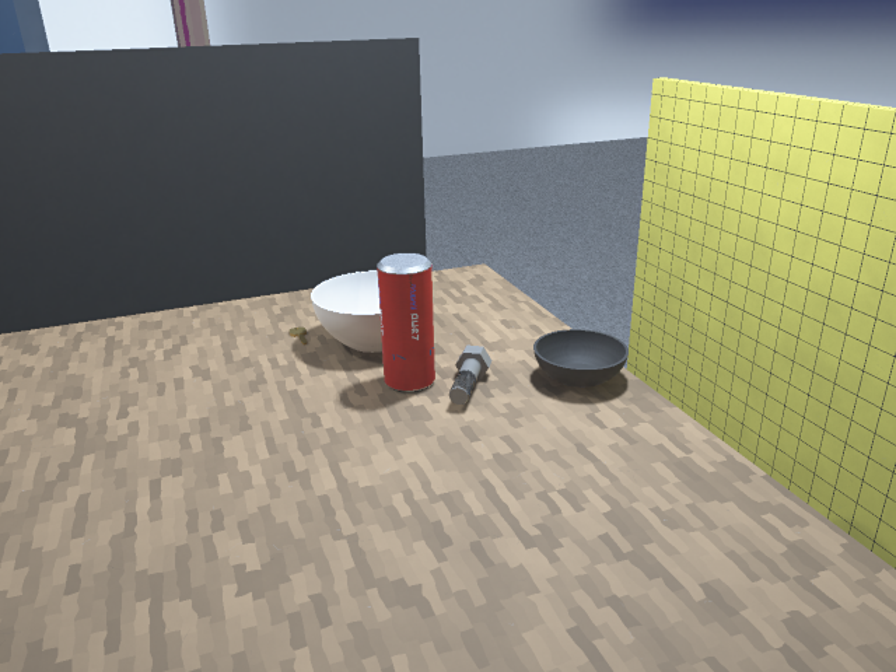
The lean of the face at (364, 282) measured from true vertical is 10°.
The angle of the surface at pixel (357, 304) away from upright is 34°.
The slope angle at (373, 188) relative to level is 90°.
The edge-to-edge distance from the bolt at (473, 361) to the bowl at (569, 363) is 4.5 centimeters.
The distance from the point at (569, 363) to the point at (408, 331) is 18.9 centimeters.
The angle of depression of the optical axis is 25°.
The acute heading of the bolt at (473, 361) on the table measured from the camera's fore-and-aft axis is 14°.
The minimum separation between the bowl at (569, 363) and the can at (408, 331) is 10.2 centimeters.
